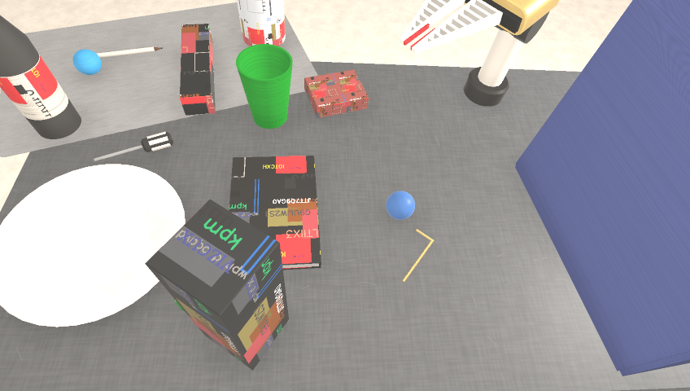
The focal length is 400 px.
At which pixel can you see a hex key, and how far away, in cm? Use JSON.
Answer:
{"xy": [421, 255], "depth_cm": 52.6}

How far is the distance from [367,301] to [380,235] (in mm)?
94

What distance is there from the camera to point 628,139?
16.62 inches

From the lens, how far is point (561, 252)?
1.775 feet

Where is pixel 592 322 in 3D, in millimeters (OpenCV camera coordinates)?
(311, 160, 497)

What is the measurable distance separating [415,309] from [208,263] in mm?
289

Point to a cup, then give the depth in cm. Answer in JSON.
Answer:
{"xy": [266, 91], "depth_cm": 55.3}

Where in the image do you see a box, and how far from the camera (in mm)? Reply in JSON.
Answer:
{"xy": [197, 70], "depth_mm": 633}

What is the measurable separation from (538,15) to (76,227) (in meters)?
0.58

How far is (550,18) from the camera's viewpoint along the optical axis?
235.5 centimetres

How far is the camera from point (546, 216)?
56.5cm

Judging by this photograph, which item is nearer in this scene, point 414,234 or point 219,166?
point 414,234

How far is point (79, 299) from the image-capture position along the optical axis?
17.82 inches

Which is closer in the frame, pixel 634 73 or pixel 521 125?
pixel 634 73

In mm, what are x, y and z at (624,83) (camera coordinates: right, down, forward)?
(296, -119, 420)

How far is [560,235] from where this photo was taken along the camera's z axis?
54.1cm

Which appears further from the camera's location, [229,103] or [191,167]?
[229,103]

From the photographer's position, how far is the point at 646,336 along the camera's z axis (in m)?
0.42

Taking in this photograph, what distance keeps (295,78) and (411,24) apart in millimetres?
342

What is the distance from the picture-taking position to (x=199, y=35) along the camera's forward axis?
0.68m
